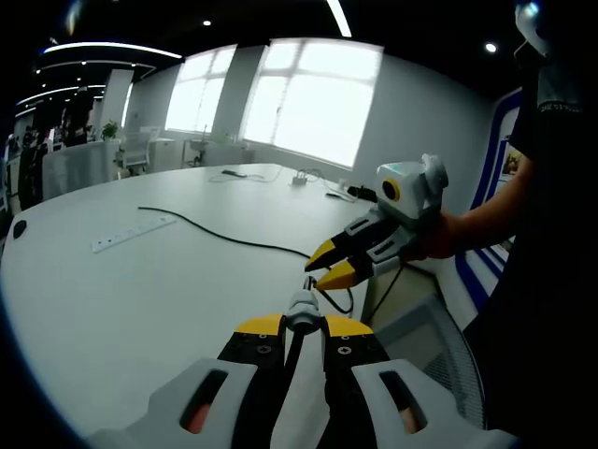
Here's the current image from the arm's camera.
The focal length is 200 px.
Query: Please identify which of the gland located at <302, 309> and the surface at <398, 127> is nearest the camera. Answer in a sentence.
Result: The gland located at <302, 309> is closer to the camera.
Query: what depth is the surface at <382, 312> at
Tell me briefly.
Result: Close to 153.5 centimetres.
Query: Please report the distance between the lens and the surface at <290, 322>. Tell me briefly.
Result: Approximately 11.0 centimetres.
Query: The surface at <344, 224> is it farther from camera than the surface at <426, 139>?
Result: No.
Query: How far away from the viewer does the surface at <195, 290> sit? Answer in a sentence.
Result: The camera is 32.9 centimetres from the surface at <195, 290>.
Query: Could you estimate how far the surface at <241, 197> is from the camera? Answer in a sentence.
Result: Its depth is about 86.7 centimetres.
